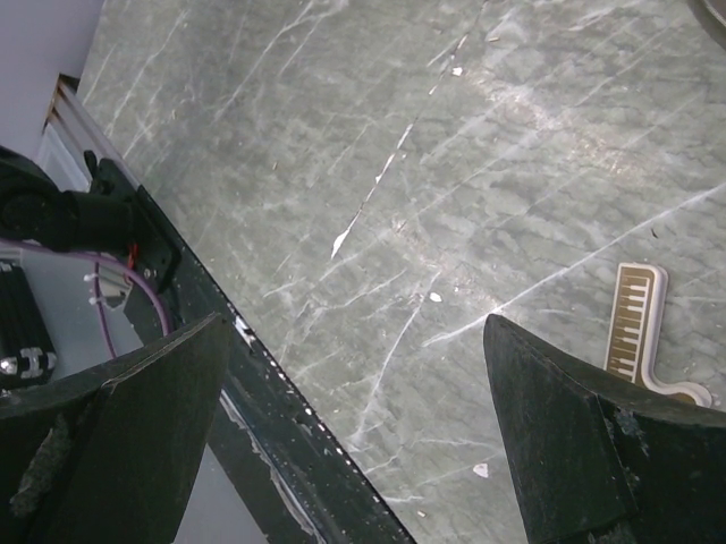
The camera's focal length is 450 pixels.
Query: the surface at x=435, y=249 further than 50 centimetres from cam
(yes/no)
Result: no
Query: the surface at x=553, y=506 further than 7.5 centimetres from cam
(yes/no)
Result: yes
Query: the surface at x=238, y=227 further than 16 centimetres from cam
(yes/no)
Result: yes
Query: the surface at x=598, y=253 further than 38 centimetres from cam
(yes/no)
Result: no
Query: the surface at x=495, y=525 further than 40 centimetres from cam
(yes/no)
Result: no
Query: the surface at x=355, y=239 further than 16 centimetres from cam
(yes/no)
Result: yes
